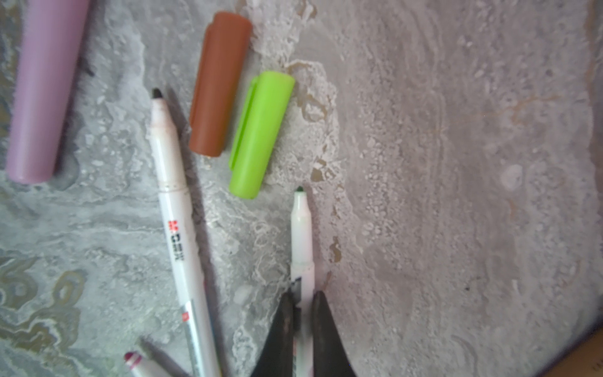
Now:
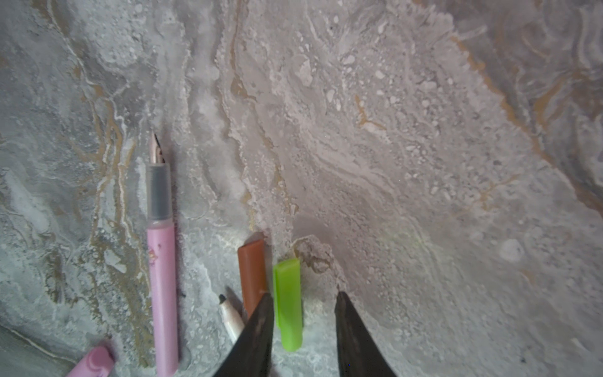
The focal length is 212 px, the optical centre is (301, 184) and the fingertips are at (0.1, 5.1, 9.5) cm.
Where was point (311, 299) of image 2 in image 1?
[285, 152]
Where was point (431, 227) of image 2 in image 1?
[455, 117]
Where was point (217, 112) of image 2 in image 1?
out of view
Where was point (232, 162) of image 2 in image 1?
out of view
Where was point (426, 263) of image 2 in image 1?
[432, 158]
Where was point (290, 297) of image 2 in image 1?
[264, 125]
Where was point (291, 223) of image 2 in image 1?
[297, 33]
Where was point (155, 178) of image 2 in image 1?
out of view
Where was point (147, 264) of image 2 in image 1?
out of view
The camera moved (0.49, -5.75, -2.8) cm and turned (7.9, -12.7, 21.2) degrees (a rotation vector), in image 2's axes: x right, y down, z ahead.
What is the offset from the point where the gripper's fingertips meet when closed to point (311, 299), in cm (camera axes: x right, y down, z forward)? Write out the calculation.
In image 1: (285, 152)
Lens distortion: small
With the camera's turn undone = (285, 152) rotated by (-7.9, 12.7, -21.2) degrees = (326, 180)
Disparity in y = 180 - 299 = -119 px
Pixels from centre = 180 - 184 = -4 px
Depth = (focal length * move down - pixels from centre * move ahead) / disparity = (212 * (-5.75) - (-4) * (-2.8)) / (-119) = (-1219 - 11.2) / (-119) = -1230.2 / (-119) = 10.3 cm
Right of the camera ≈ 0.5 cm
Down from the camera ≈ 5.2 cm
Offset = (right, down, depth) - fingertips = (0.5, 5.2, 10.3) - (0.1, 5.1, 9.5) = (0.4, 0.1, 0.8) cm
Between the fingers? maybe
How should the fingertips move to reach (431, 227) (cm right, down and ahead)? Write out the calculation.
In image 1: (455, 117)
Lens distortion: small
With the camera's turn undone = (455, 117) rotated by (-7.9, 12.7, -21.2) degrees = (491, 71)
Disparity in y = 71 - 227 = -156 px
Pixels from centre = 71 - 184 = -113 px
Depth = (focal length * move down - pixels from centre * move ahead) / disparity = (212 * (-5.75) - (-113) * (-2.8)) / (-156) = (-1219 - 316.4) / (-156) = -1535.4 / (-156) = 9.8 cm
Right of the camera ≈ 6.0 cm
Down from the camera ≈ 1.8 cm
Offset = (right, down, depth) - fingertips = (6.0, 1.8, 9.8) - (0.1, 5.1, 9.5) = (5.9, -3.3, 0.3) cm
Between the fingers? no
